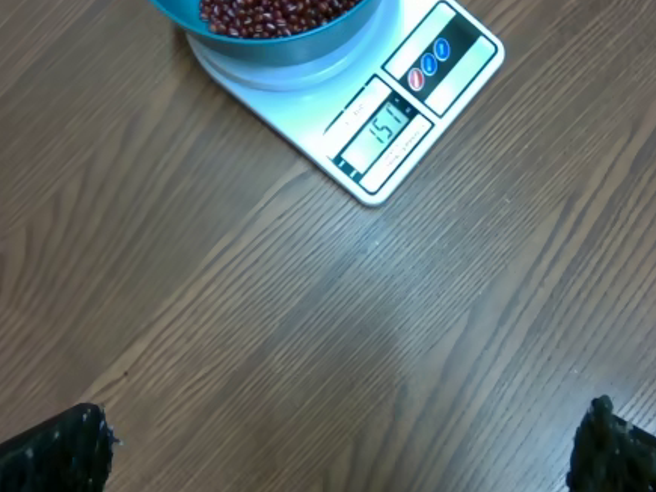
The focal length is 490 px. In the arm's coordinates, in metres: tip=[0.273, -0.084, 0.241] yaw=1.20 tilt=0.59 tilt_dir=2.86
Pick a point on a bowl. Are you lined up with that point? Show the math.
Bowl: at (260, 24)
Spot straight below the gripper: (367, 355)
Gap right in the image ≈ -0.071 m
Gap up in the image ≈ 0.213 m
Image right, in the arm's axes = (cos(yaw), sin(yaw)) = (cos(1.20), sin(1.20)) = (0.362, 0.932)
Image up, in the arm's axes = (-sin(yaw), cos(yaw)) = (-0.932, 0.362)
Move = gap right × image right + gap up × image up = -0.071 × (0.362, 0.932) + 0.213 × (-0.932, 0.362) = (-0.224, 0.011) m
New position = tip + move = (0.273, -0.084) + (-0.224, 0.011) = (0.049, -0.073) m
Distance to move = √((-0.224)² + 0.011²) = 0.224 m
Lined up (within 0.02 m)? 0.224 ≥ 0.02, so no
